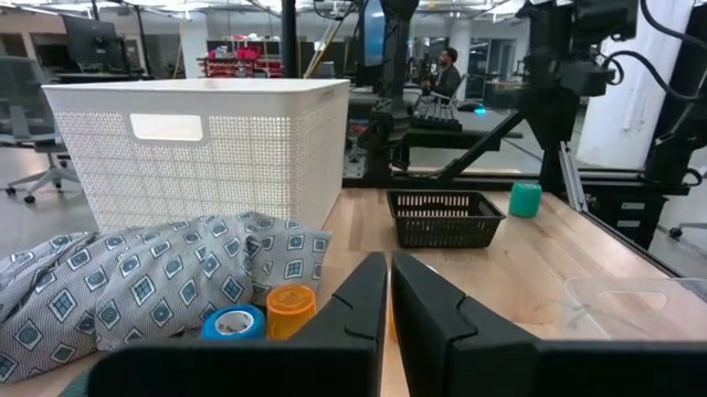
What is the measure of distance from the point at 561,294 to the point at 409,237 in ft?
0.65

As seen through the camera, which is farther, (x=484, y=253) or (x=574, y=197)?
(x=574, y=197)

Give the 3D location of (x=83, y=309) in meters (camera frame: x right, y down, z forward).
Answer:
(-0.239, 0.094, 0.310)

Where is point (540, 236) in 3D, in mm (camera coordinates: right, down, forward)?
(293, 54, 566)

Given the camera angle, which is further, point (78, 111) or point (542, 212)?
point (542, 212)

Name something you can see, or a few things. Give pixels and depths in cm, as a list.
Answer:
- blue tape roll (232, 324): 29.5 cm
- orange cap (291, 308): 29.0 cm
- pale grey patterned cloth (144, 282): 32.1 cm

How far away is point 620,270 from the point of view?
471 millimetres

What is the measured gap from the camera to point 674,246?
2.38 meters

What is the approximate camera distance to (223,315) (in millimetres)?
300

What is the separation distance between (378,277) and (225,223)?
0.993 ft

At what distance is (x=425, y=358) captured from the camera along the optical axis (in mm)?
74

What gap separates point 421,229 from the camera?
0.49 metres

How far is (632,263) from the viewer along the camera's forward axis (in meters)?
0.49

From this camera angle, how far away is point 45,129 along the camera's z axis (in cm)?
317.1

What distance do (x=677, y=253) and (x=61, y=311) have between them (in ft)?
10.05

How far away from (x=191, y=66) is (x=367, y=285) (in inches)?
196.59

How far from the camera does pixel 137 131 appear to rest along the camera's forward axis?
383 millimetres

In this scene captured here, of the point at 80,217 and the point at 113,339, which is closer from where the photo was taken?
the point at 113,339
